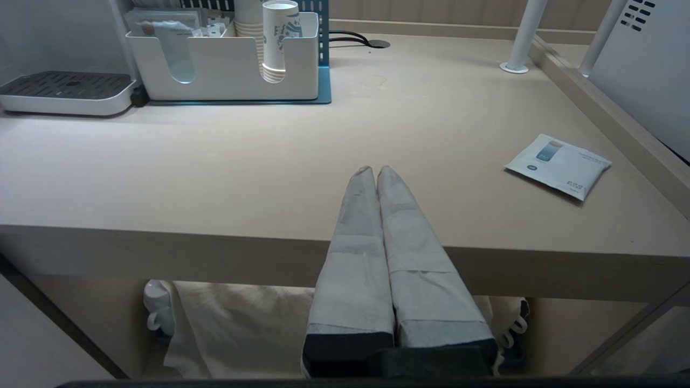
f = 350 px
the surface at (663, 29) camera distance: 505 mm
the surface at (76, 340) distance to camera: 554 mm
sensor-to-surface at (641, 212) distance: 411 mm
